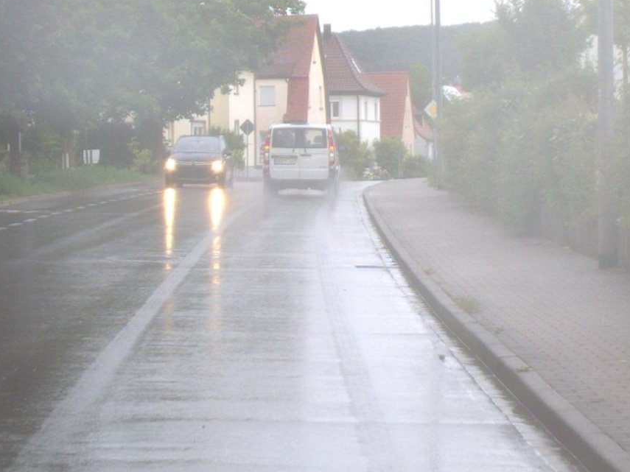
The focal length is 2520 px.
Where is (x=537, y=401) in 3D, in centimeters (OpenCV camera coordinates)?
(130, 96, 1479)

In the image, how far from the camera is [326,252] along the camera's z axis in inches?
2458

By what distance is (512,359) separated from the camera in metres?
16.5

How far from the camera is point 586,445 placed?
1231 cm

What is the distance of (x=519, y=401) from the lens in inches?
586

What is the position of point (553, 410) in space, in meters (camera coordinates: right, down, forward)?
(1.31, 0.95, 13.92)

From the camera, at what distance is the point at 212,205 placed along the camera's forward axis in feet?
253

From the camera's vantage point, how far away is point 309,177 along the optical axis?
62377mm

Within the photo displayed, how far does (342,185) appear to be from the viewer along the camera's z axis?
62.4 meters

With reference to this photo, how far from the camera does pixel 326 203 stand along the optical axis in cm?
6241

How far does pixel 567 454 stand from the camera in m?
12.4

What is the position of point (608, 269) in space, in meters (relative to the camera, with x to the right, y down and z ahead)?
(2.99, 0.34, 25.84)
